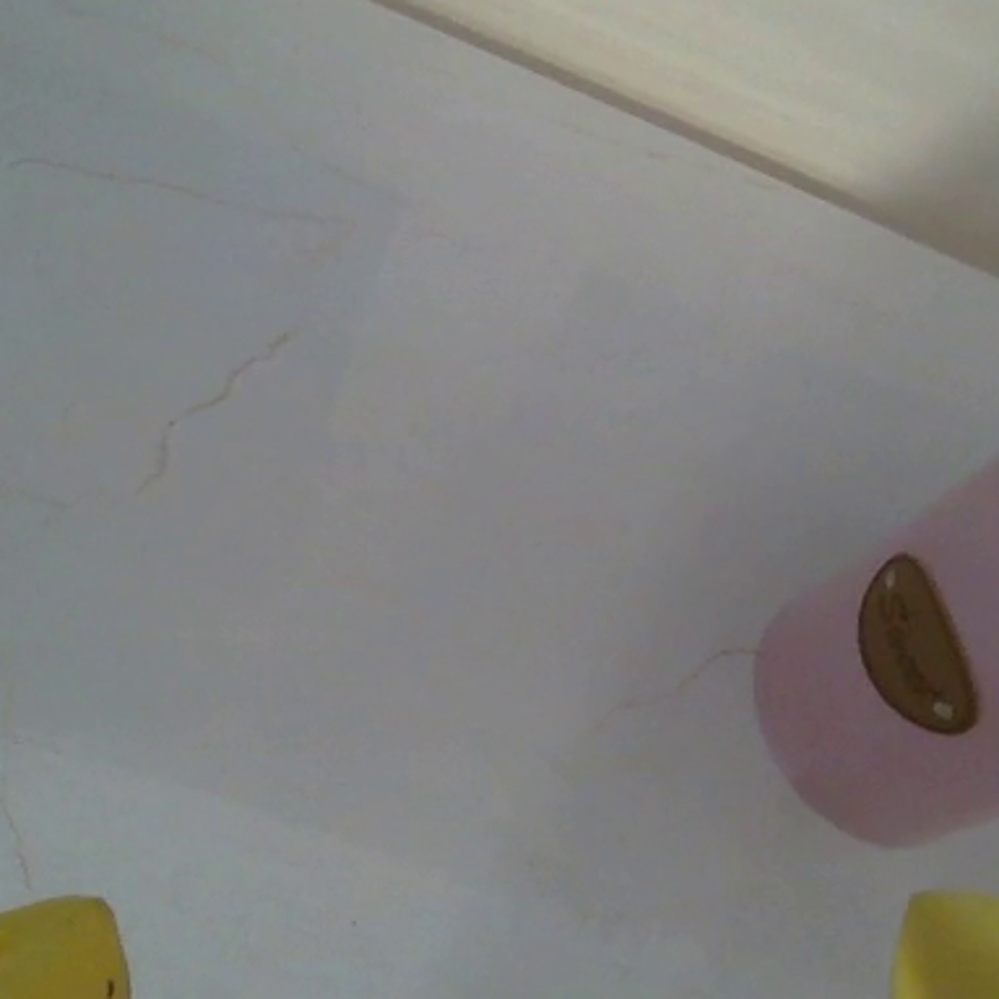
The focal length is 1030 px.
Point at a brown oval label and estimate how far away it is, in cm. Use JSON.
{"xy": [911, 643], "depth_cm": 31.2}
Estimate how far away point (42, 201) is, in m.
0.392
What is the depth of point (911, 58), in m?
0.499
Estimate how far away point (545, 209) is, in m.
0.479
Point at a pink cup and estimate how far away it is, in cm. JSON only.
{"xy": [974, 672], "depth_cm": 29.4}
